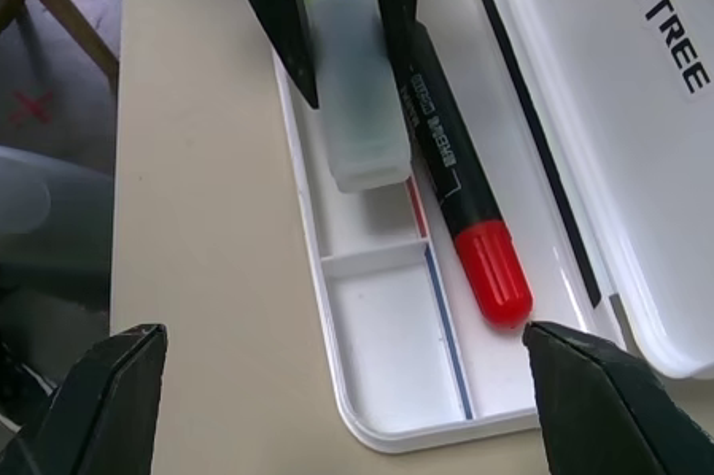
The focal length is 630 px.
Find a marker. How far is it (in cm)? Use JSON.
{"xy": [477, 231], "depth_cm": 20.1}
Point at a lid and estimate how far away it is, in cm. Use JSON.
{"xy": [665, 42], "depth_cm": 17.3}
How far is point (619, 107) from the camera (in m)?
0.190
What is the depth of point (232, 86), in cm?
25.3
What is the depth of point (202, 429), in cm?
20.3
